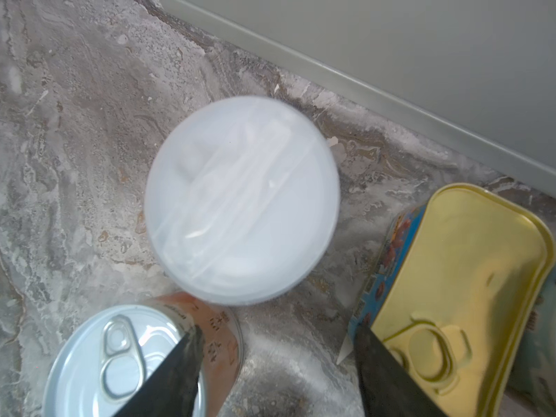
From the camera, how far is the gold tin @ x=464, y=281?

11 cm

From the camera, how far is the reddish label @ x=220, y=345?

13 cm

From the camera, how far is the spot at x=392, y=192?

16 cm

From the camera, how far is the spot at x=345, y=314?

15 cm

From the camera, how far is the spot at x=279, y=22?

15 cm

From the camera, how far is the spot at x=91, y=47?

22 cm

